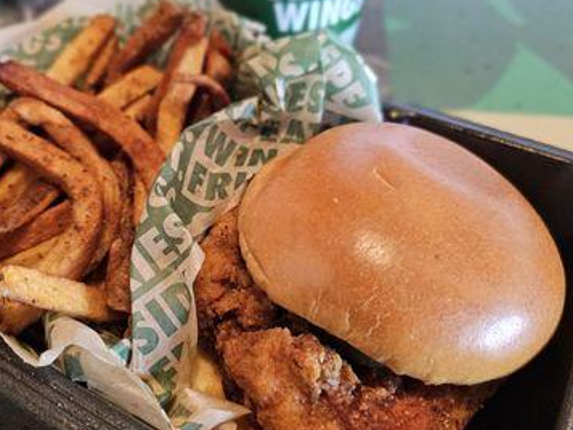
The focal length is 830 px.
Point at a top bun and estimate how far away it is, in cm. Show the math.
Position in the image: (403, 252)
Opposite edges: (252, 182), (557, 320)
Apparent span = √((557 - 252)² + (320 - 182)²) = 335 px
Actual span ≈ 10.1 cm
Distance = focal length · actual span / apparent span = 830 · 10.1 / 335 = 25.0 cm
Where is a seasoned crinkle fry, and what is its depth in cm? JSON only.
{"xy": [85, 114], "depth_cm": 31.1}
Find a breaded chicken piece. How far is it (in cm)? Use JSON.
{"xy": [318, 382], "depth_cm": 24.7}
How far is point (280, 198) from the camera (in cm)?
26.5
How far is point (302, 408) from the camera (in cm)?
24.7
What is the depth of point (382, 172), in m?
0.263
